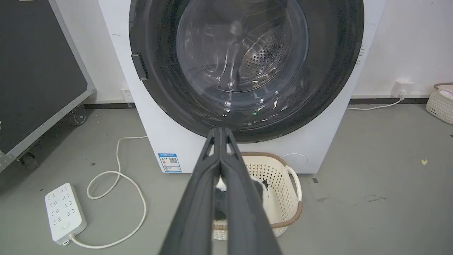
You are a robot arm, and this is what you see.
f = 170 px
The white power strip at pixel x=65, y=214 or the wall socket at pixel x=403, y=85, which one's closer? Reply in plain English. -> The white power strip is closest.
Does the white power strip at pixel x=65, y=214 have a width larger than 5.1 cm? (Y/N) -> Y
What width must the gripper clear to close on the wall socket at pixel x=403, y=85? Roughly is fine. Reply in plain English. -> I'd estimate 11 cm.
